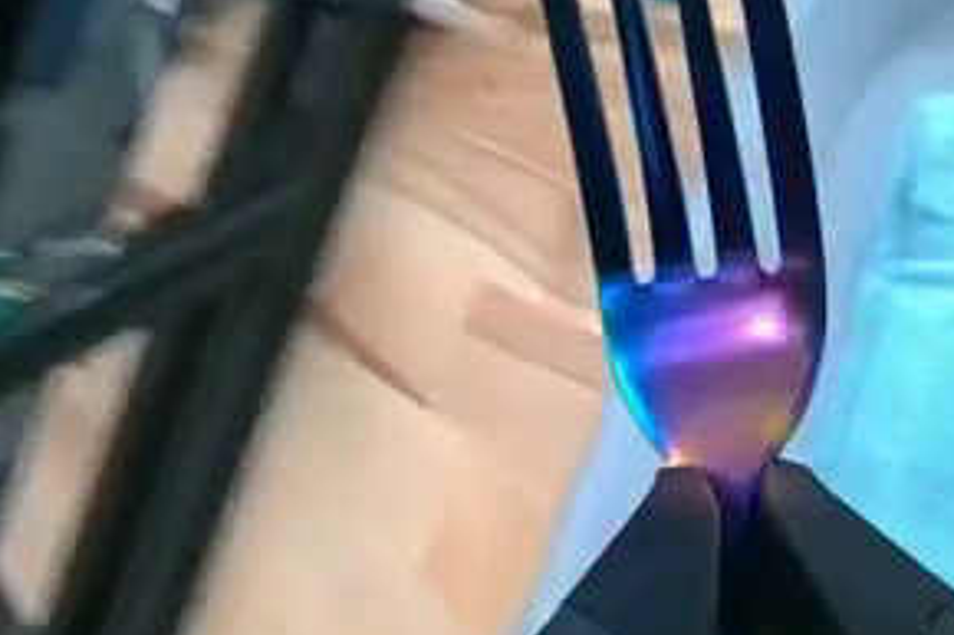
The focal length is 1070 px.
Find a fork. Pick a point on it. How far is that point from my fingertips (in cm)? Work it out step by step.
Where the fingertips would meet: pixel (728, 506), depth ≈ 10.9 cm
Fork: pixel (715, 324), depth ≈ 10.6 cm
Forward = object depth - fingertip depth = 10.6 - 10.9 = -0.3 cm
Right of the fingertips ≈ -0.2 cm
Down from the fingertips ≈ -1.9 cm
Distance = sqrt(forward^2 + right^2 + down^2) = sqrt((-0.3)^2 + (-0.2)^2 + (-1.9)^2) = 1.9 cm
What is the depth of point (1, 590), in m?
0.495
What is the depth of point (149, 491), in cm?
39.2
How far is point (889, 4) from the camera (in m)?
0.234
